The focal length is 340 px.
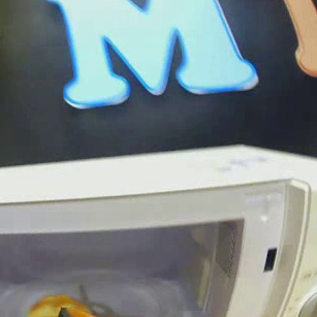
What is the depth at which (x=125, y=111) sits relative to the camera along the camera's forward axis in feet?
1.87

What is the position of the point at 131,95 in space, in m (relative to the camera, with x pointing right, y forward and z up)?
(-0.040, 0.569, 0.119)

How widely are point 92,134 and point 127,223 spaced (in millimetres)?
379

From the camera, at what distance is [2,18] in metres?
0.54

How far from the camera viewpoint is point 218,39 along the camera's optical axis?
58.0cm

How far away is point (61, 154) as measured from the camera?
0.56 m

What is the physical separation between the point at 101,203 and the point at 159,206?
1.45 inches

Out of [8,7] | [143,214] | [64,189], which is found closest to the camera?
[143,214]

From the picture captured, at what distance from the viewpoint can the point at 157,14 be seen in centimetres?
56.8

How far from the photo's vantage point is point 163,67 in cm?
57.0

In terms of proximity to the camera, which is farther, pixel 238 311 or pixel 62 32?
pixel 62 32

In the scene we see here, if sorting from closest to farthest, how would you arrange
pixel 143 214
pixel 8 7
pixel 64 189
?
pixel 143 214 → pixel 64 189 → pixel 8 7

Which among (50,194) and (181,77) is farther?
(181,77)

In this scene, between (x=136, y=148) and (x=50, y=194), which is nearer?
(x=50, y=194)

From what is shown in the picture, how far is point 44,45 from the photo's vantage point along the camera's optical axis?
1.810 feet

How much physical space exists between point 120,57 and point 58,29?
0.12m

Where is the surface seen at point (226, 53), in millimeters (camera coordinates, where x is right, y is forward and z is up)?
(144, 582, 206)

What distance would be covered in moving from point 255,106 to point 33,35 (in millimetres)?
421

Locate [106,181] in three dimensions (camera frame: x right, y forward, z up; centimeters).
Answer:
(-4.3, 27.4, -2.1)

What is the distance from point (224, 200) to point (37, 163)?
1.380ft

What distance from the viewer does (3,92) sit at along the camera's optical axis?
0.54 meters

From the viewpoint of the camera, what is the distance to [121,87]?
1.856ft

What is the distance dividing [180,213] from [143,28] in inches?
18.01
